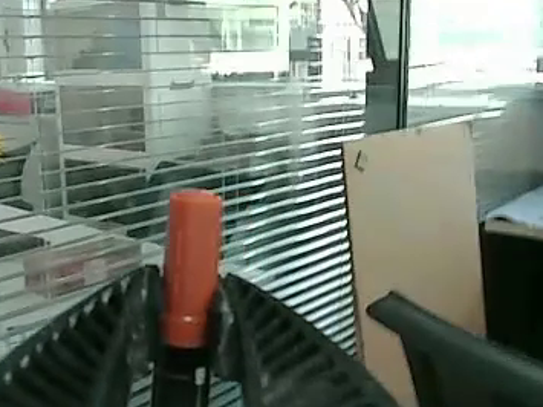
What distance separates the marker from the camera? 0.132 m
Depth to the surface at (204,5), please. 0.901 m
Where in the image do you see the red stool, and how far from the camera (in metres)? not in frame
